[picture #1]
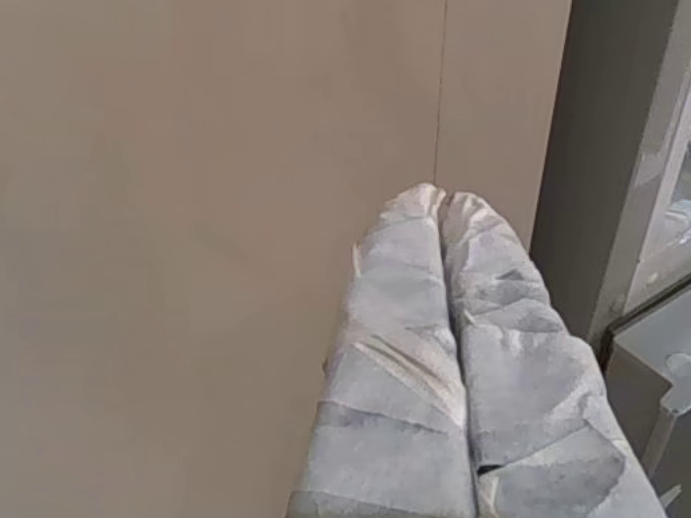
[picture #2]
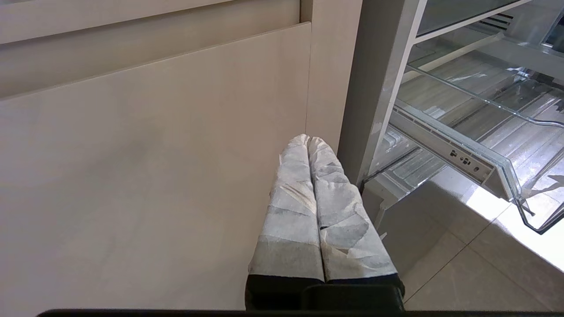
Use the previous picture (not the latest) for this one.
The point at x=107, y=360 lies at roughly thirty-three centimetres from the camera.
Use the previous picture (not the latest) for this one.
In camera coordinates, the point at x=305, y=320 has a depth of thirty-eight centimetres.
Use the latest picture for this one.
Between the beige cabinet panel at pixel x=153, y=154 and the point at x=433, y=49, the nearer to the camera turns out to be the beige cabinet panel at pixel x=153, y=154.
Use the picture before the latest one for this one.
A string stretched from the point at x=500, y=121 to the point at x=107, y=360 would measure nineteen centimetres.
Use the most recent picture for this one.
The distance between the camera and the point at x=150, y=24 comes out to twenty-two centimetres.
